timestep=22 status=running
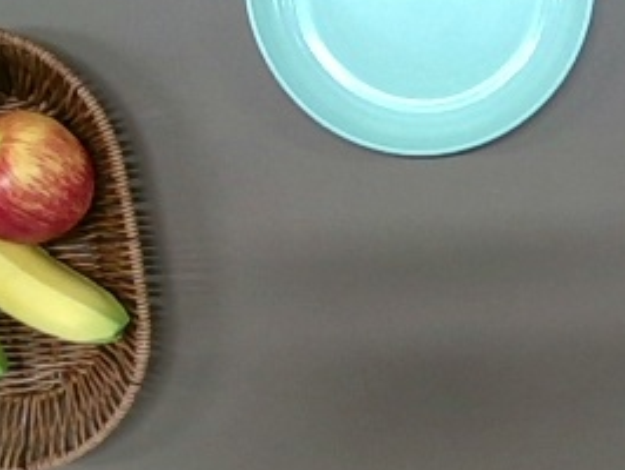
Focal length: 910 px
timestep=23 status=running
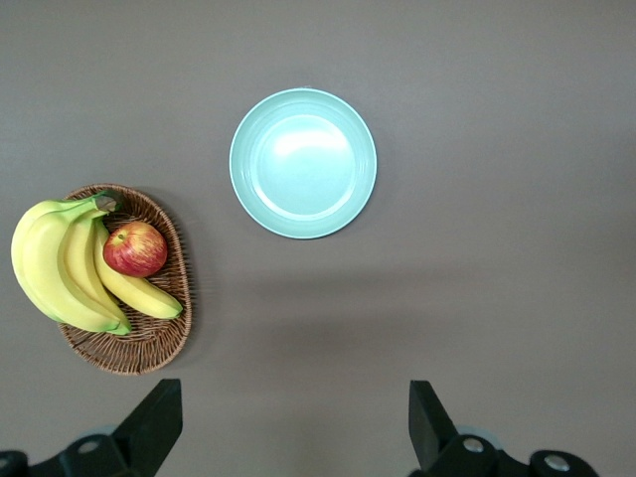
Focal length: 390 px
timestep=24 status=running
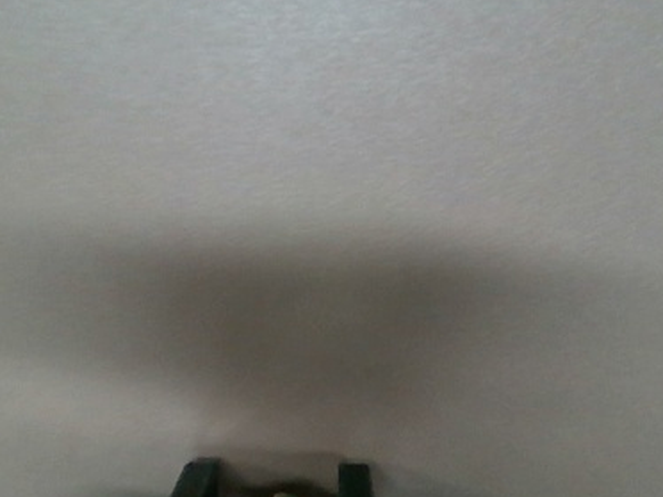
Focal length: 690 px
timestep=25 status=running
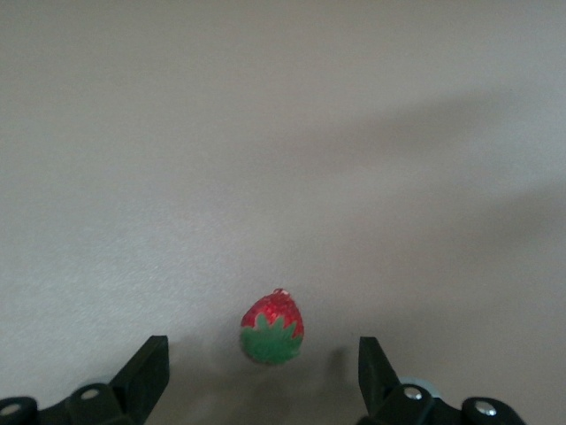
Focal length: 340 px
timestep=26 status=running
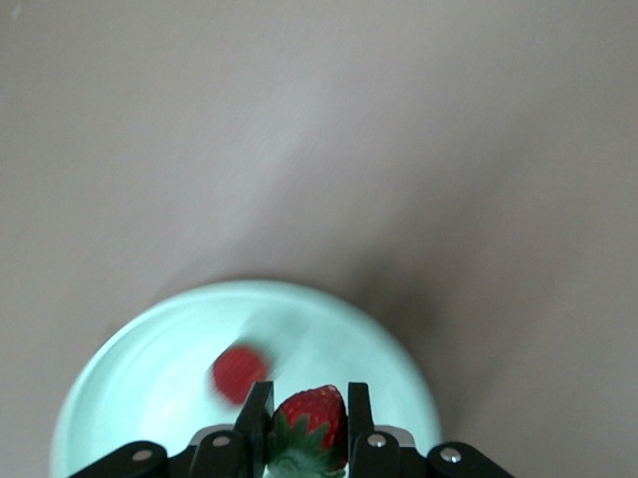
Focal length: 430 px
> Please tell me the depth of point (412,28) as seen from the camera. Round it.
9 inches
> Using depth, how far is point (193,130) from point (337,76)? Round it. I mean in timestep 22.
4 inches
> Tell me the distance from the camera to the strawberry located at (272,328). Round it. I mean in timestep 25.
6 inches
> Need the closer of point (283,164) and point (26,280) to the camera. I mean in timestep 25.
Point (26,280)
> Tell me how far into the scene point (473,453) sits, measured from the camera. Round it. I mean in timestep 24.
6 inches
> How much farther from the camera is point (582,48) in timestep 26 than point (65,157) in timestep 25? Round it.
2 inches
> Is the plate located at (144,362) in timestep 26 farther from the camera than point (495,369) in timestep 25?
Yep
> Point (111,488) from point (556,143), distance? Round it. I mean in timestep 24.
5 inches
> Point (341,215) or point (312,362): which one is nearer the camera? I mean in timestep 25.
Point (312,362)
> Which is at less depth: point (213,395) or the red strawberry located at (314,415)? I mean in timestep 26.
The red strawberry located at (314,415)
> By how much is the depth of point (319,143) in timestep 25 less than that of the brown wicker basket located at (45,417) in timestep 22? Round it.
16 inches
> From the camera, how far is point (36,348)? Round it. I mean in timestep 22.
24 inches
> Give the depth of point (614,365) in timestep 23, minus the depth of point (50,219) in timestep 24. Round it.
16 inches
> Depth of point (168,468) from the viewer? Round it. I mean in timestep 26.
4 inches
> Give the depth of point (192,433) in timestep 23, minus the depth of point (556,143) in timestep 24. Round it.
18 inches
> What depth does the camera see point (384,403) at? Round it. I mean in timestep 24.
6 inches
